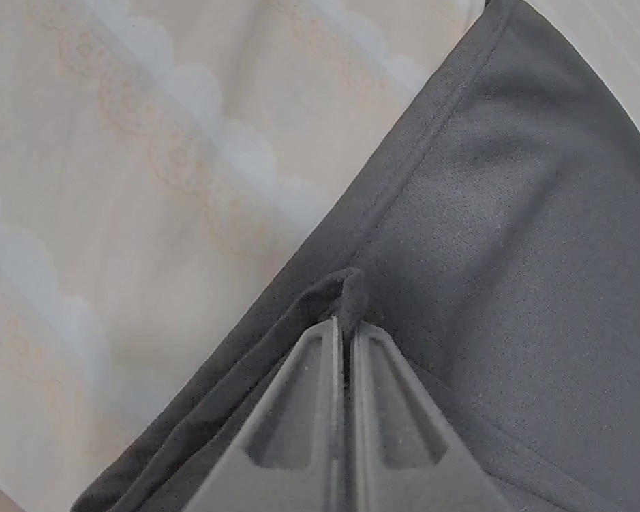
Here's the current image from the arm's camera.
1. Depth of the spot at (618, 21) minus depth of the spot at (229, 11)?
10.1 centimeters.
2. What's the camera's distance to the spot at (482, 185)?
13.5 centimeters.
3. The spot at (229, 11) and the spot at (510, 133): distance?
13.4 centimeters.
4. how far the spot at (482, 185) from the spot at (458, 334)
6.0 centimeters.
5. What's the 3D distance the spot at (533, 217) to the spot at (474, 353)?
6.5 centimeters.
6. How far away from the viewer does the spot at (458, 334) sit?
12.6 centimeters.
